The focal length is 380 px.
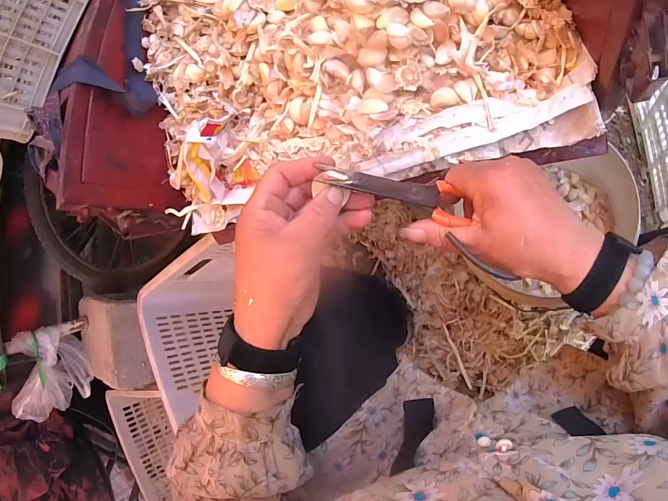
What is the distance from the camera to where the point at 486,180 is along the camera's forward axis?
0.770ft

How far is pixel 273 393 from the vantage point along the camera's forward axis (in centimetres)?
25.4

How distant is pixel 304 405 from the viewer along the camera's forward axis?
335 millimetres

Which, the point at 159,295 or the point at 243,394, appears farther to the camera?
the point at 159,295

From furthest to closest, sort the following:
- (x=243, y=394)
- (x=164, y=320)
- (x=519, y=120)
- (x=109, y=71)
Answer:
(x=164, y=320) > (x=109, y=71) > (x=519, y=120) > (x=243, y=394)

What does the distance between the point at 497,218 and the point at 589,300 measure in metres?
0.09

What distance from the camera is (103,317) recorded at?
2.297 feet

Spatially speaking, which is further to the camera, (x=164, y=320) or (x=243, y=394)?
(x=164, y=320)

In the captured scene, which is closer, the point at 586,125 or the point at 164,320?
the point at 586,125

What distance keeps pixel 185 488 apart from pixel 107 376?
2.011 feet

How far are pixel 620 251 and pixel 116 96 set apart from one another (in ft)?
1.81

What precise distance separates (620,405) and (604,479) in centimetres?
12.2

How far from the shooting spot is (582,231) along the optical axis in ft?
0.73

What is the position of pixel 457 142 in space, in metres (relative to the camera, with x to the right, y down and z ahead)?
(0.113, -0.104, 0.333)

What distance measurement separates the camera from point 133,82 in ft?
1.39

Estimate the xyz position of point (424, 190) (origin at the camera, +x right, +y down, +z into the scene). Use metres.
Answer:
(0.064, -0.044, 0.265)

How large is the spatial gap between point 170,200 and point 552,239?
0.44 m

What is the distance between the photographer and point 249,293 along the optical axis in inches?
9.48

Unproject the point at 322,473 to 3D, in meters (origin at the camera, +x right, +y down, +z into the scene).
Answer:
(-0.020, 0.219, 0.328)

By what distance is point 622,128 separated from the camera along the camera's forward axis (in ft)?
1.95

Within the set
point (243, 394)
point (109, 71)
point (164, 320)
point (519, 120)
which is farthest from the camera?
point (164, 320)

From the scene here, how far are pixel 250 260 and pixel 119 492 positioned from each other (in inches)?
61.87

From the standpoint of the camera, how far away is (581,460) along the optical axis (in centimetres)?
17.0
